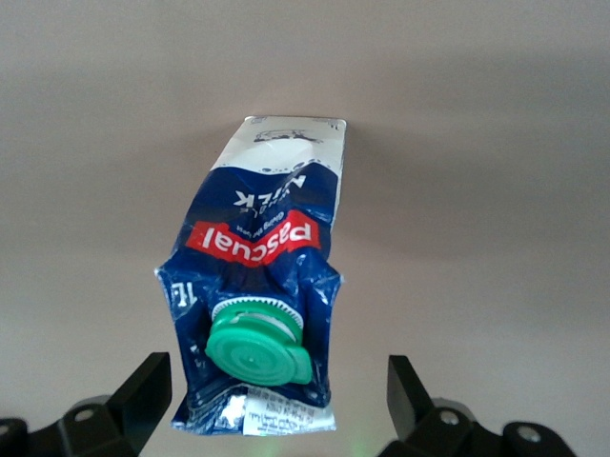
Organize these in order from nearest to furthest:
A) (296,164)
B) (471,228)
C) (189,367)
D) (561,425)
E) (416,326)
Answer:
(189,367), (296,164), (471,228), (416,326), (561,425)

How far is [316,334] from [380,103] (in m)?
0.194

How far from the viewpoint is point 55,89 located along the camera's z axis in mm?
270

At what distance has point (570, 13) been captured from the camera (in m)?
0.226

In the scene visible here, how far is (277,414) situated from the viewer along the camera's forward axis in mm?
135

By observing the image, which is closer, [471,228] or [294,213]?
[294,213]

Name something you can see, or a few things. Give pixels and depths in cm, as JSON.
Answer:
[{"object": "green cap", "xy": [258, 347], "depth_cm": 11.2}]

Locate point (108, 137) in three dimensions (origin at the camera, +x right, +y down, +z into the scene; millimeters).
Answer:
(-156, -73, 287)

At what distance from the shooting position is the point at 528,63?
24.1cm

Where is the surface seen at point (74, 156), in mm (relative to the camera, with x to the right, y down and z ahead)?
(-189, -60, 298)

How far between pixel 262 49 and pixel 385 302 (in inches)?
9.63

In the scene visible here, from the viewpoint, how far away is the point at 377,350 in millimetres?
393

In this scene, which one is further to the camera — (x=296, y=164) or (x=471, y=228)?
(x=471, y=228)

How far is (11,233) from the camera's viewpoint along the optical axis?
34.3cm

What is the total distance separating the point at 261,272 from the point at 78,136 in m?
0.248

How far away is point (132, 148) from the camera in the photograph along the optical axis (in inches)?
11.44

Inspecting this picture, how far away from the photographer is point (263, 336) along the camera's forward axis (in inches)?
4.29

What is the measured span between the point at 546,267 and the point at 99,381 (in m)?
0.512
